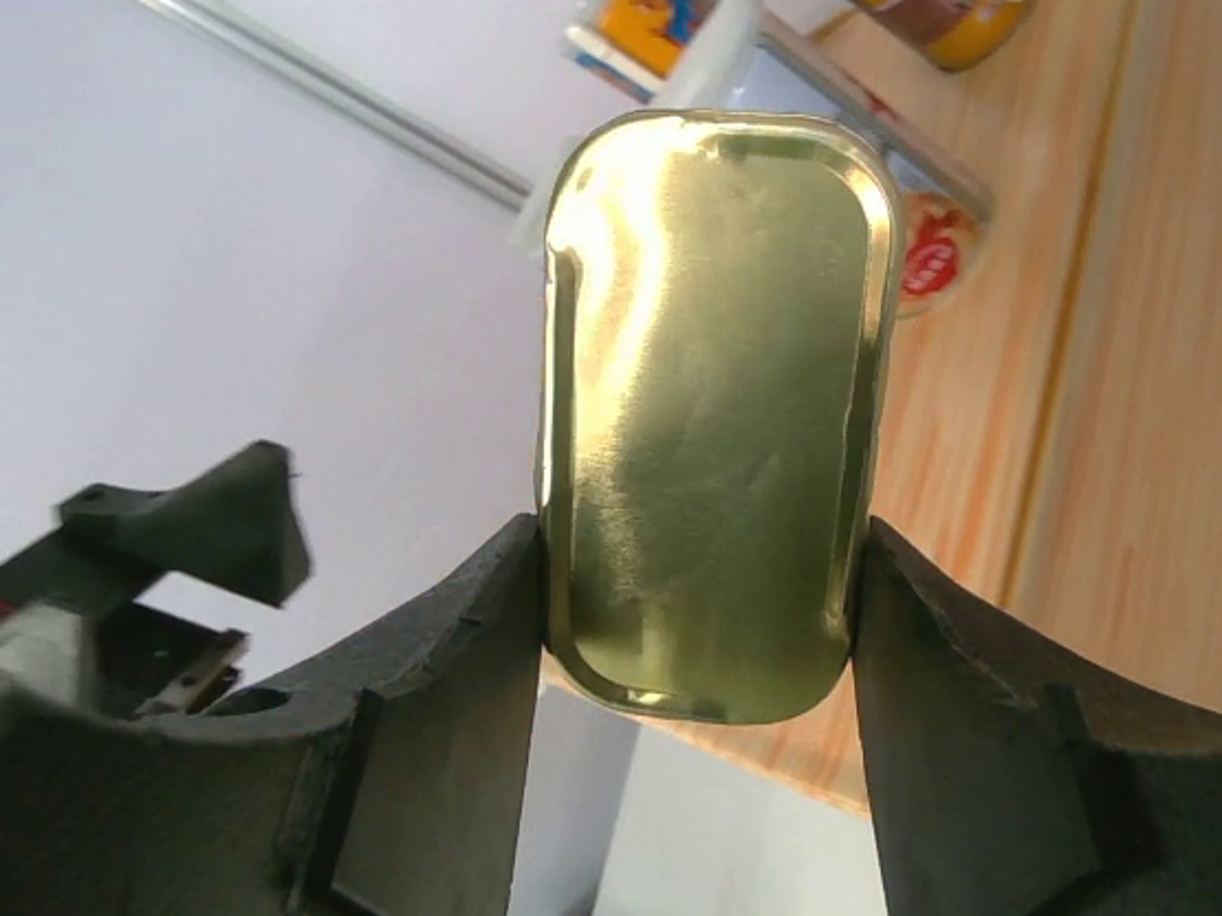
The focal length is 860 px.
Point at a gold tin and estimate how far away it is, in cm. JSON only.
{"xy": [727, 247], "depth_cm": 11.6}
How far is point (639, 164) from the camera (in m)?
0.115
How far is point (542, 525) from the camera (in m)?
0.131
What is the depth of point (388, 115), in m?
0.897
